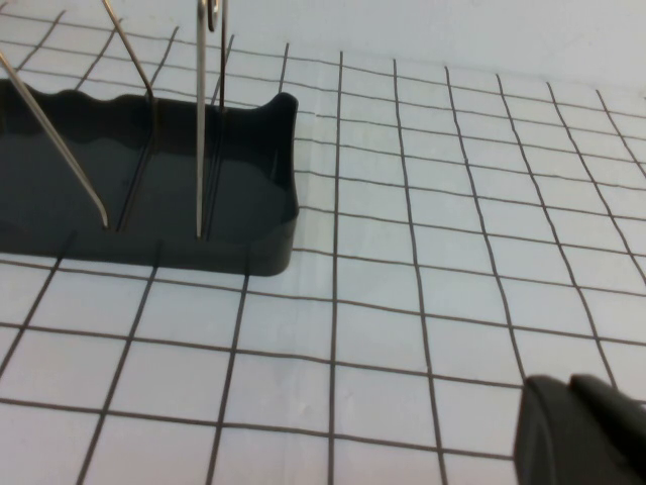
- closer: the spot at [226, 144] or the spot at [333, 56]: The spot at [226, 144]
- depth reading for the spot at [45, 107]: 0.414 m
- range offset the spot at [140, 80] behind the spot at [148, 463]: 0.230 m
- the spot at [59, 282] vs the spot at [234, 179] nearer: The spot at [59, 282]
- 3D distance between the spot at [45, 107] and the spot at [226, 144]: 0.123 m
